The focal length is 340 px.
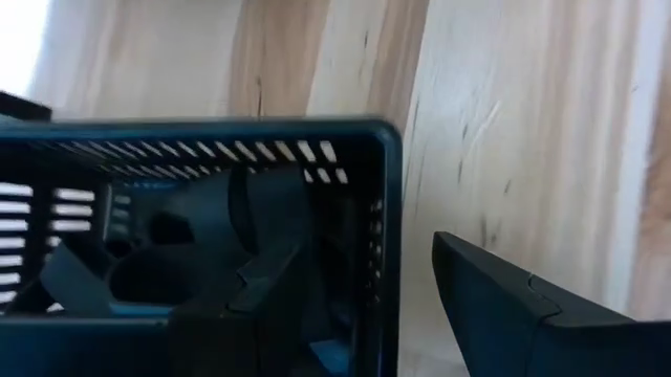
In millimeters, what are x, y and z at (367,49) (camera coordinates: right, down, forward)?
(13, -62, 149)

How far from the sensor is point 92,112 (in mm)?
175

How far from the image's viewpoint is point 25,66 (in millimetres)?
187

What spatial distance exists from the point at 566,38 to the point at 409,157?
0.077 m

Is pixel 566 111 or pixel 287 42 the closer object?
pixel 566 111

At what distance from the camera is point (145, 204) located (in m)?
0.158

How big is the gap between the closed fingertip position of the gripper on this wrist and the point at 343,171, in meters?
0.028

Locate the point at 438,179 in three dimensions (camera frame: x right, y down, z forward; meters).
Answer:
(0.041, -0.005, 0.137)

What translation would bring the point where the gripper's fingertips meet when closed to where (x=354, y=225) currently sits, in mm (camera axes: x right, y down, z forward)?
(-3, -6, 23)

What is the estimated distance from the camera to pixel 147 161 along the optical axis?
125mm

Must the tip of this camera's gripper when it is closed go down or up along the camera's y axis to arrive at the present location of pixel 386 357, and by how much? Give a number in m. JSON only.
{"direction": "down", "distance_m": 0.023}

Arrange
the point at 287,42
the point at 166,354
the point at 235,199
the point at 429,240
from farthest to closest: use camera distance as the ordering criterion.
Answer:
the point at 287,42
the point at 429,240
the point at 235,199
the point at 166,354

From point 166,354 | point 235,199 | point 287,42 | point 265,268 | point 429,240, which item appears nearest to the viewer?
point 166,354

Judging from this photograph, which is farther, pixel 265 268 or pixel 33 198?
pixel 33 198

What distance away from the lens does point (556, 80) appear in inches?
5.20

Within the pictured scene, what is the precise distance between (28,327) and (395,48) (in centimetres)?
14.6

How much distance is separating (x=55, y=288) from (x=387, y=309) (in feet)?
0.400

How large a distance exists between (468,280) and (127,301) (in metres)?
0.109

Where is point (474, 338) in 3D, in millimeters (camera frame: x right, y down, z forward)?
(32, 35, 80)

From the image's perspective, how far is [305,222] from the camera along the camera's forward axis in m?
0.108

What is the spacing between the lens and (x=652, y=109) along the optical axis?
12.4cm

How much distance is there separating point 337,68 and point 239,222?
0.082 m

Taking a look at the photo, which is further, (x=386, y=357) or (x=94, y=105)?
(x=94, y=105)

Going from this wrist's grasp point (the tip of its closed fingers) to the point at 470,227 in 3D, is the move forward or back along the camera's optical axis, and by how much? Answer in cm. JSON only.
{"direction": "forward", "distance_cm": 2.3}

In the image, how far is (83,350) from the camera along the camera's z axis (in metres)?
0.036

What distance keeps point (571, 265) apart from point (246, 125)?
4.91 inches

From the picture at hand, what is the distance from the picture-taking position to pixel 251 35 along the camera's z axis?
16.1cm
